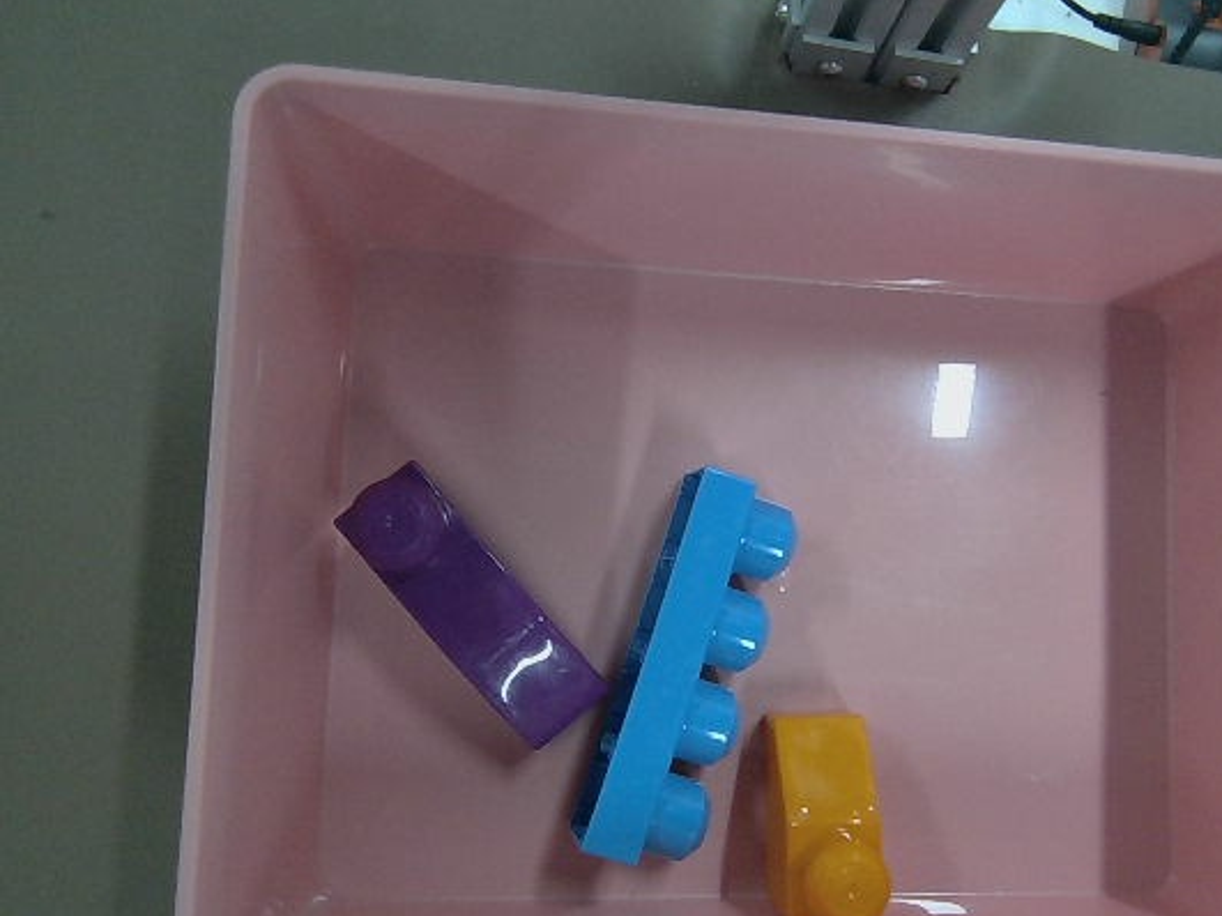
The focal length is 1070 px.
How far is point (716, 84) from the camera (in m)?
0.396
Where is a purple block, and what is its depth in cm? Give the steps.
Location: (410, 535)
Opposite edges: (368, 485), (571, 721)
Span in pixels = sqrt((571 - 368)^2 + (721 - 485)^2) = 311 px
Physical span ≈ 9.8 cm
Distance from the camera = focal length * physical span / span in pixels = 1070 * 9.8 / 311 = 33.7 cm
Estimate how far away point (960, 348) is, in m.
0.401
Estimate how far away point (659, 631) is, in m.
0.343
